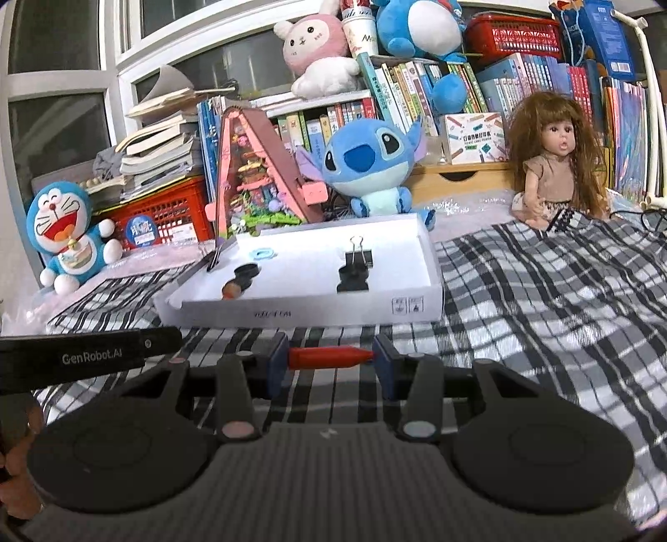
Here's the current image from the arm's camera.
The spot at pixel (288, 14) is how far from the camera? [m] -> 0.593 m.
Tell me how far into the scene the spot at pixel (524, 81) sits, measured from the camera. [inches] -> 17.6 in.
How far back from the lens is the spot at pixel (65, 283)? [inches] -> 19.1 in.
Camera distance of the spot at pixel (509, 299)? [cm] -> 25.3 cm.
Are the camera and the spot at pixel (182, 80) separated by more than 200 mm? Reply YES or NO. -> YES.
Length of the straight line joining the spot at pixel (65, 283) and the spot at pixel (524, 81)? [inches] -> 40.6 in.
